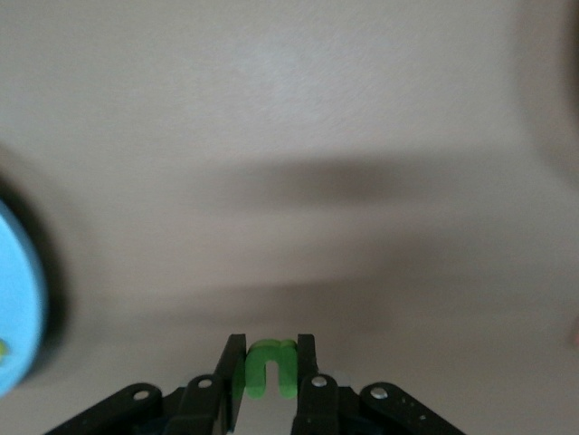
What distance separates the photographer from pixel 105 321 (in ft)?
0.826

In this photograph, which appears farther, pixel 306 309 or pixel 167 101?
pixel 306 309

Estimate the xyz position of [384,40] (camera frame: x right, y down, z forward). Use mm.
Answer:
(51, -100, 192)

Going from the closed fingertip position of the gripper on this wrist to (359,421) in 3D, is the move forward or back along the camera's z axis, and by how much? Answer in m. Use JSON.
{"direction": "back", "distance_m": 0.059}

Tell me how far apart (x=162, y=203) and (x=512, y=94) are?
218 millimetres

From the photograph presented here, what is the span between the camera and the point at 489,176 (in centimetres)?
20.7

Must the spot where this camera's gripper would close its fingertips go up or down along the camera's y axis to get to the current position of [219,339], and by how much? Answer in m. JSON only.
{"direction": "down", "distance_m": 0.022}

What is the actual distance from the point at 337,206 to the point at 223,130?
8.4cm

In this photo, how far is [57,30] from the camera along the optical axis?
20.4 cm

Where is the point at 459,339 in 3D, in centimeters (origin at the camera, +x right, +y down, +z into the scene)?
(11.3, 7.9, 23.5)

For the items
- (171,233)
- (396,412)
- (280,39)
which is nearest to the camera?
(396,412)

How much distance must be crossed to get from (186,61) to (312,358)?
175 millimetres

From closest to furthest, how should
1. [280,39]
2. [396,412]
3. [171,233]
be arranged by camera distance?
[396,412], [280,39], [171,233]

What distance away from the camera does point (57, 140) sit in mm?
221

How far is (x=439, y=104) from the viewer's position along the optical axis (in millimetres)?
199

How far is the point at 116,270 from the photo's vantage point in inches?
9.47

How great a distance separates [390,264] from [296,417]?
148mm

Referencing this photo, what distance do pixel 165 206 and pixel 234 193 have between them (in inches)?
1.85

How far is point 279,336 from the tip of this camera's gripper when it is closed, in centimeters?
8.3

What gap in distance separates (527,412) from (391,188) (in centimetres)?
19.0

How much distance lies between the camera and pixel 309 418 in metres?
0.091

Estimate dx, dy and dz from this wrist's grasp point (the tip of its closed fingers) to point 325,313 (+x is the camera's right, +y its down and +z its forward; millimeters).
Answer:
(33, 0, 73)

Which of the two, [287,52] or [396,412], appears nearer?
[396,412]

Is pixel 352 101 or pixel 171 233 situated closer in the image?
pixel 352 101

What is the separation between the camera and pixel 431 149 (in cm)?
20.5

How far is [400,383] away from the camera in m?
0.247

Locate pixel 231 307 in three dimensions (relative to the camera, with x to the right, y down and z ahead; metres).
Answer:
(-0.042, 0.059, 0.242)
